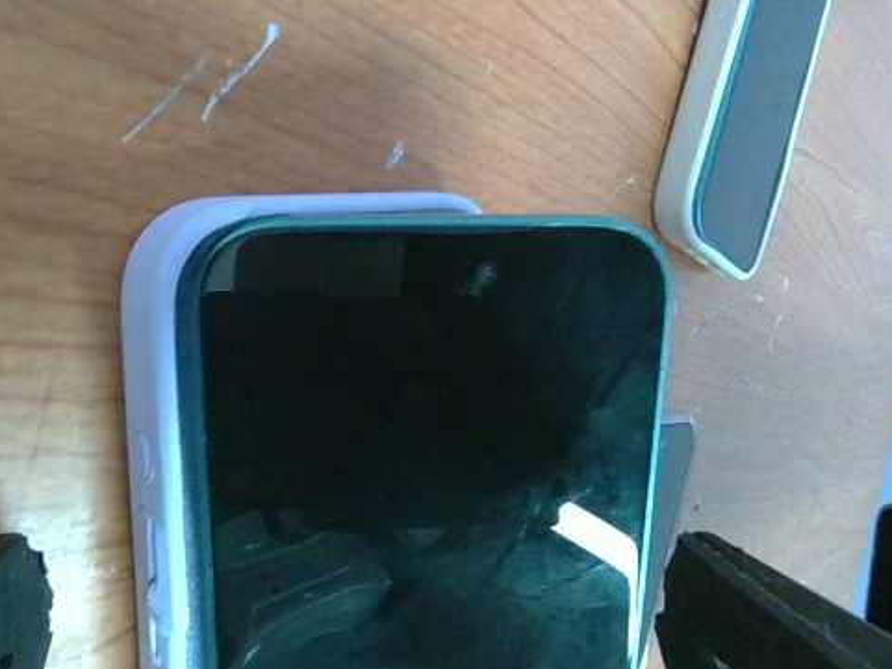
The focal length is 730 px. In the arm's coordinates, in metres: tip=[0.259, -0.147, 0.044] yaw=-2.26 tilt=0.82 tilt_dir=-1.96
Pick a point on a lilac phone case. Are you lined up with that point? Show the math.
Lilac phone case: at (154, 425)
Going straight down, the gripper lands at: (318, 559)
Offset right in the image ~ -0.014 m
Offset up in the image ~ 0.019 m
Image right, in the arm's axes = (cos(yaw), sin(yaw)) = (cos(-2.26), sin(-2.26)) = (-0.636, -0.772)
Image up, in the arm's axes = (-sin(yaw), cos(yaw)) = (0.772, -0.636)
Move = offset right * image right + offset up * image up = -0.014 * (-0.636, -0.772) + 0.019 * (0.772, -0.636) = (0.024, -0.001) m
Goal = tip + move = (0.259, -0.147) + (0.024, -0.001) = (0.283, -0.148) m
Distance to move = sqrt(0.024**2 + (-0.001)**2) = 0.024 m
Lined up (within 0.02 m)? 0.024 >= 0.02, so no
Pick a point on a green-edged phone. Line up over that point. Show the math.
Green-edged phone: at (423, 460)
Going straight down, the gripper lands at: (318, 559)
Offset right in the image ~ 0.015 m
Offset up in the image ~ 0.012 m
Image right, in the arm's axes = (cos(yaw), sin(yaw)) = (cos(-2.26), sin(-2.26)) = (-0.636, -0.772)
Image up, in the arm's axes = (-sin(yaw), cos(yaw)) = (0.772, -0.636)
Move = offset right * image right + offset up * image up = 0.015 * (-0.636, -0.772) + 0.012 * (0.772, -0.636) = (0.000, -0.019) m
Goal = tip + move = (0.259, -0.147) + (0.000, -0.019) = (0.259, -0.166) m
Distance to move = sqrt(0.000**2 + (-0.019)**2) = 0.019 m
Already lined up (within 0.02 m)? 0.019 < 0.02, so yes
